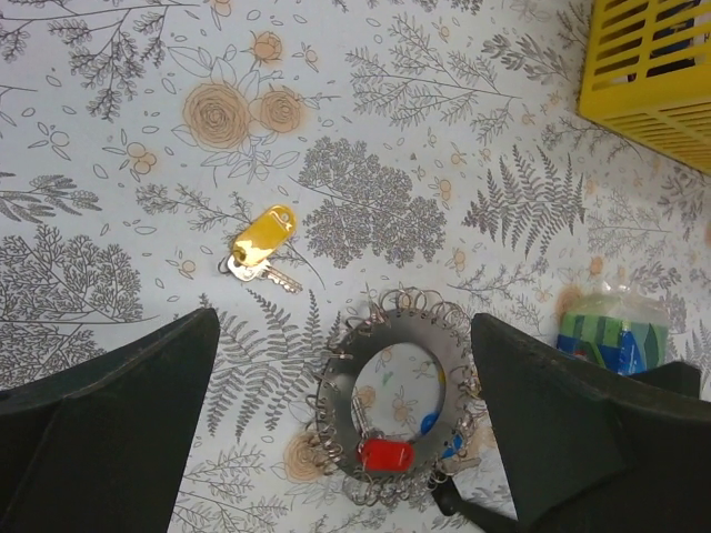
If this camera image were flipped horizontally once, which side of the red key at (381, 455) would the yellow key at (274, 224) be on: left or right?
right

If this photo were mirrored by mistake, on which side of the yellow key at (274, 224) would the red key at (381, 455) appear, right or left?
left

